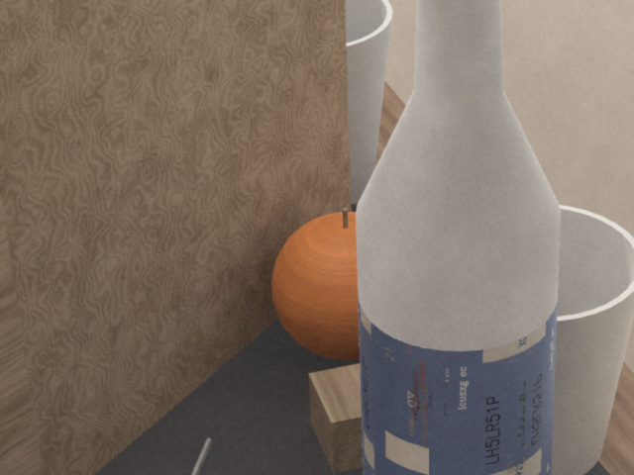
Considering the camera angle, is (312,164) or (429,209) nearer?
(429,209)

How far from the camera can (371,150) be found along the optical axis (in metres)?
1.082

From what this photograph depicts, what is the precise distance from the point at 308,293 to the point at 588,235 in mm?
136

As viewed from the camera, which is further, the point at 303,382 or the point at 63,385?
the point at 303,382

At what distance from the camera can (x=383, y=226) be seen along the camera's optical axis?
71.5 cm

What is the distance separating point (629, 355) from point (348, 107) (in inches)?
25.13

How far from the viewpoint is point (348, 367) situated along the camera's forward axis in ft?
3.012

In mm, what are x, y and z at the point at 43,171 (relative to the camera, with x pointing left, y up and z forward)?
(112, 27, 810)

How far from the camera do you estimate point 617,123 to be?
1.498 m

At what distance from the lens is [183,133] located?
0.885 metres

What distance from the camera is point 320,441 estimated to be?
0.917 metres

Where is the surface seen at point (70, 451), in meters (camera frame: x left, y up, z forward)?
(0.110, -0.096, 0.885)

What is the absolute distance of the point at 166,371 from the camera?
3.055 feet

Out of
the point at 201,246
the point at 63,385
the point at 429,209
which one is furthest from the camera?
the point at 201,246

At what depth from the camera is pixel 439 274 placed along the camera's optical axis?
0.707m

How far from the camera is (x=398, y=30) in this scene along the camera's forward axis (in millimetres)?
1916

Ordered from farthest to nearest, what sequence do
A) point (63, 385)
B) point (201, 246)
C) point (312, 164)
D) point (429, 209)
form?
point (312, 164) → point (201, 246) → point (63, 385) → point (429, 209)

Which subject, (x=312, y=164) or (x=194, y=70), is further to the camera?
(x=312, y=164)

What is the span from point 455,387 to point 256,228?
248 mm

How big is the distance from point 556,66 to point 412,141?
0.898 meters

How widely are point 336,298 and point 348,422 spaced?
69 millimetres

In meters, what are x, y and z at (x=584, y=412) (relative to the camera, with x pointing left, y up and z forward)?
(-0.117, -0.076, 0.863)

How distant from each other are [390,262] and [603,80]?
82.3cm
